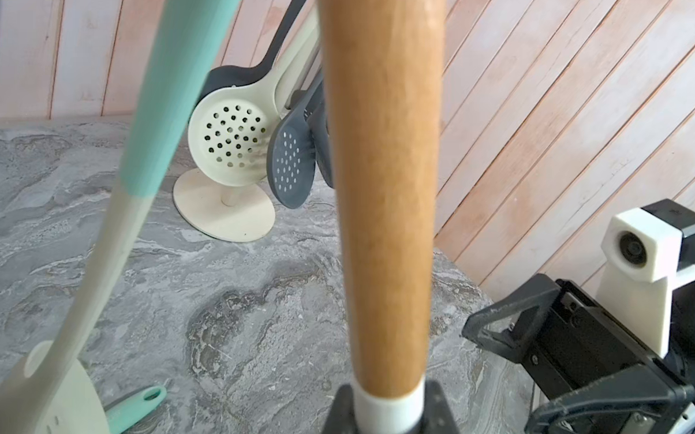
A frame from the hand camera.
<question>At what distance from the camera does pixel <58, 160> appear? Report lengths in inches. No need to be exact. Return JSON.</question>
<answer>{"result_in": 19}</answer>
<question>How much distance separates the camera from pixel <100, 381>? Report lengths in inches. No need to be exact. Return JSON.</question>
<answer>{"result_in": 14}</answer>
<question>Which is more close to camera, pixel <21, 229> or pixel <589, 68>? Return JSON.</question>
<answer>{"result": "pixel <21, 229>"}</answer>
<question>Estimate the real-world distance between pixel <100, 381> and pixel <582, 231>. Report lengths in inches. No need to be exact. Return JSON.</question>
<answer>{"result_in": 29}</answer>
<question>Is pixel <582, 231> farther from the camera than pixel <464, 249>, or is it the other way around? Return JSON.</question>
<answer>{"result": "pixel <464, 249>"}</answer>
